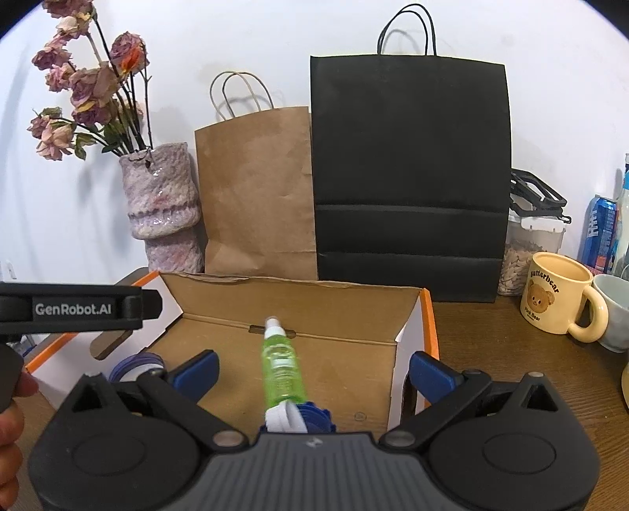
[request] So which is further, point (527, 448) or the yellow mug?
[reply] The yellow mug
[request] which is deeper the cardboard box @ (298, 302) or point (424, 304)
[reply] The cardboard box @ (298, 302)
